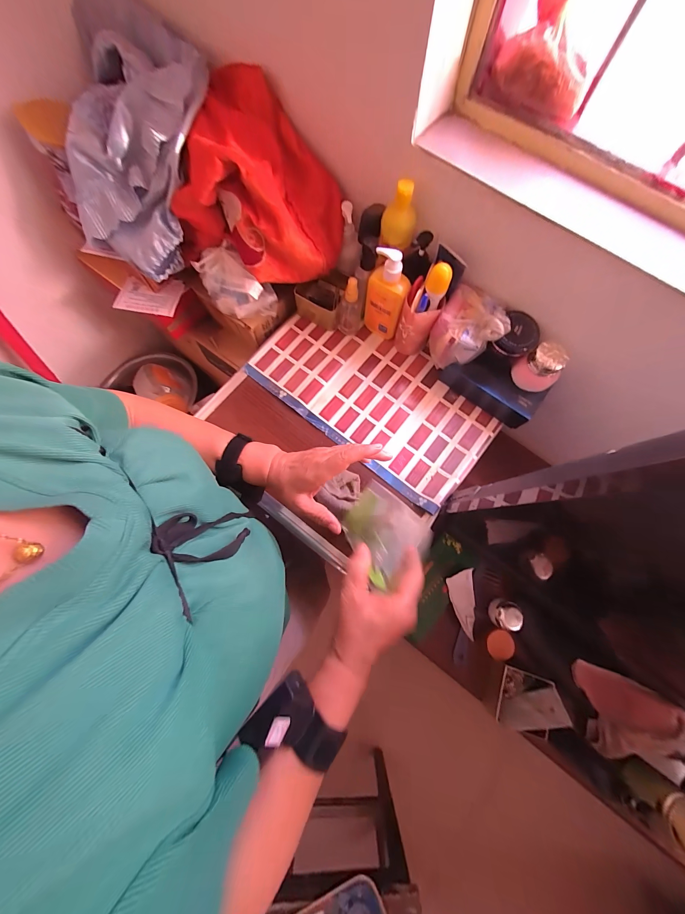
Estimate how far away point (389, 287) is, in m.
0.532
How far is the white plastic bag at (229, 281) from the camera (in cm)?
57.2
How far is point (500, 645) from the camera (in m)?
0.618
